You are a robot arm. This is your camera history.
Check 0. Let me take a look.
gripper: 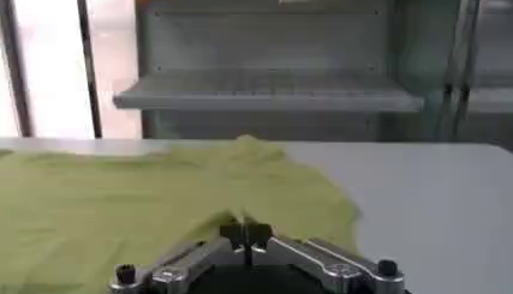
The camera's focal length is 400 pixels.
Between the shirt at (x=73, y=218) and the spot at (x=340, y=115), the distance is 1.23 meters.
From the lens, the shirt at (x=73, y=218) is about 0.41 meters away.
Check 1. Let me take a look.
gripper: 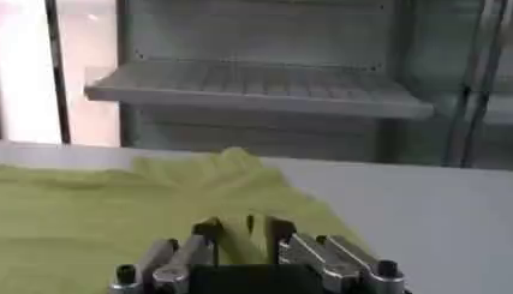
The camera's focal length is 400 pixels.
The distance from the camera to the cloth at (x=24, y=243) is 0.31 meters.
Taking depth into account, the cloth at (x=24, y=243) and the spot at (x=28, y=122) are 1.66 meters apart.
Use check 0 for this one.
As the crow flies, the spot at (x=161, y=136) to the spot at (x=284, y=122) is 0.49 meters.
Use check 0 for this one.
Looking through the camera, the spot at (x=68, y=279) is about 0.32 meters away.
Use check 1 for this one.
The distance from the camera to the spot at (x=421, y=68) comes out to 1.16 meters.
